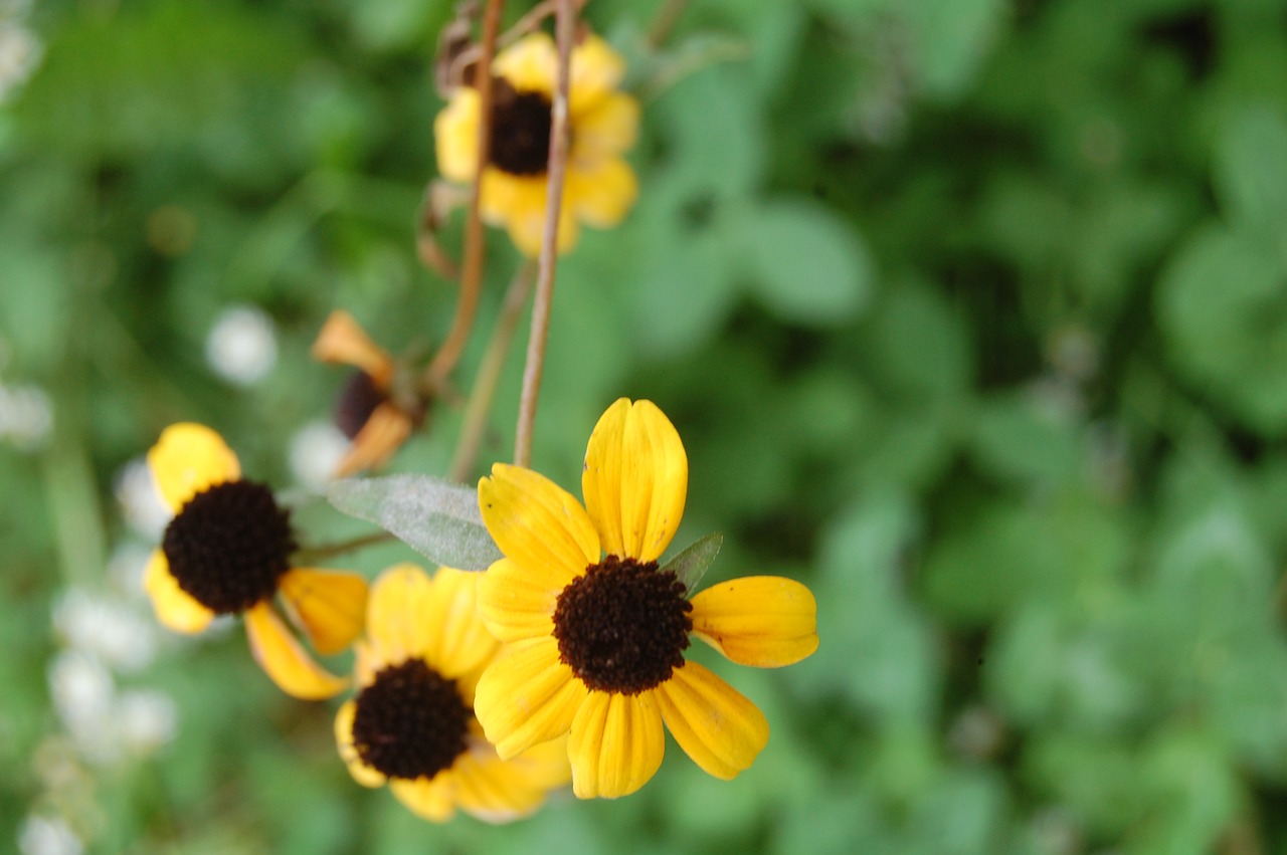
> How much distance separates the camera from the green leaf located at [421, 515]? Reply in plain English.
The green leaf located at [421, 515] is at a depth of 16.4cm.
> Range to the thin brown stem located at [490, 375]? Reply in plain English.
The thin brown stem located at [490, 375] lies at roughly 21.5cm from the camera.
> What's the depth of the dark brown flower center located at [623, 625] in this frame? Reply in plain English.
The depth of the dark brown flower center located at [623, 625] is 16.1cm.
> Please tell me the depth of the yellow petal located at [634, 479] as seen from the camera. Reply in plain English.
Seen from the camera, the yellow petal located at [634, 479] lies at a depth of 16.6cm.
> Of the surface at [1249, 685] and the surface at [517, 506], which sits deeper in the scene? Reply in plain English.
In terms of distance to the camera, between the surface at [1249, 685] and the surface at [517, 506] the larger belongs to the surface at [1249, 685].
> distance from camera to the surface at [642, 526]? Reply in plain English.
The z-distance from the camera to the surface at [642, 526] is 16.9cm.
> Give me the range from the camera to the surface at [189, 458]. Reply in plain English.
The surface at [189, 458] is at a depth of 20.3cm.
